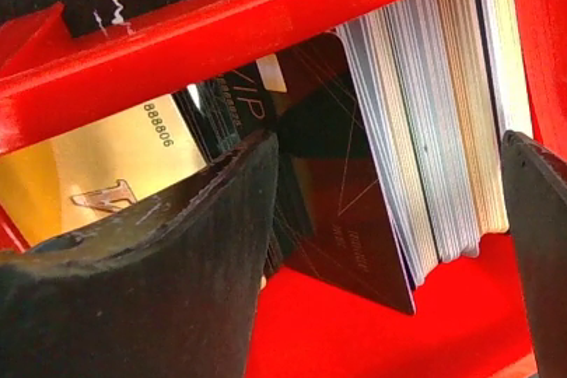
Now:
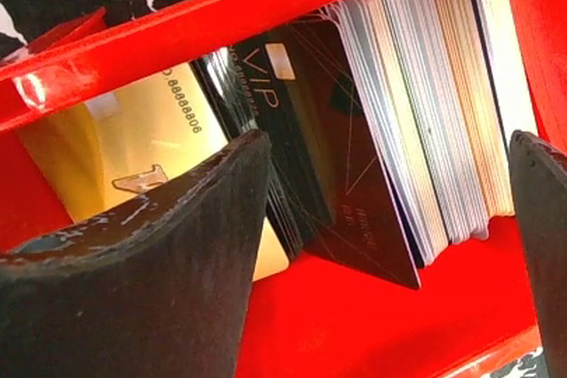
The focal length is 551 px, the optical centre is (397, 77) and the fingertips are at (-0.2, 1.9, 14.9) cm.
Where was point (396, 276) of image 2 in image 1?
[388, 298]
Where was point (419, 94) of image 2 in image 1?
[417, 111]
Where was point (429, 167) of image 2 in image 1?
[422, 184]
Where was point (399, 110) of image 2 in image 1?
[395, 127]
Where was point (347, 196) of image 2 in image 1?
[339, 216]
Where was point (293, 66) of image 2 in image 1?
[285, 78]
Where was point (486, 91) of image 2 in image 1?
[486, 107]
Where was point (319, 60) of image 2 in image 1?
[317, 74]
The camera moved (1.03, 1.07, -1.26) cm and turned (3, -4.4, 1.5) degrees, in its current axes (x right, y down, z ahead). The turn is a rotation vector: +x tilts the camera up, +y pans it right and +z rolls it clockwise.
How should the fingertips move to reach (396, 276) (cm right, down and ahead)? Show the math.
Match in image 1: (388, 298)
Lens distortion: small
Without the rotation = (388, 298) rotated by (-3, 4.4, -1.5) degrees = (437, 332)
Parallax in y = 332 - 276 = 56 px
Pixels from centre = 332 - 77 = 255 px
Depth = (focal length * move down - pixels from centre * move ahead) / parallax = (551 * 1.07 - 255 * (-1.26)) / 56 = (589.57 - (-321.3)) / 56 = 910.87 / 56 = 16.3 cm
Right of the camera = (x - centre x) * depth / focal length = (396 - 397) * 16.3 / 551 = 0.0 cm
Down from the camera = (y - centre y) * depth / focal length = (276 - 77) * 16.3 / 551 = 5.9 cm
Offset = (right, down, depth) - fingertips = (0.0, 5.9, 16.3) - (-0.2, 1.9, 14.9) = (0.2, 4.0, 1.4) cm
Would closing now pinch that exact spot? no
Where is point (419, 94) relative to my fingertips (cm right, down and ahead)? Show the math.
Match in image 1: (417, 111)
Lens distortion: small
Without the rotation = (417, 111) rotated by (-3, 4.4, -1.5) degrees = (461, 139)
Parallax in y = 139 - 94 = 45 px
Pixels from centre = 139 - 77 = 62 px
Depth = (focal length * move down - pixels from centre * move ahead) / parallax = (551 * 1.07 - 62 * (-1.26)) / 45 = (589.57 - (-78.12)) / 45 = 667.69 / 45 = 14.8 cm
Right of the camera = (x - centre x) * depth / focal length = (419 - 397) * 14.8 / 551 = 0.6 cm
Down from the camera = (y - centre y) * depth / focal length = (94 - 77) * 14.8 / 551 = 0.5 cm
Offset = (right, down, depth) - fingertips = (0.6, 0.5, 14.8) - (-0.2, 1.9, 14.9) = (0.8, -1.4, -0.1) cm
Would closing now pinch that exact spot? maybe
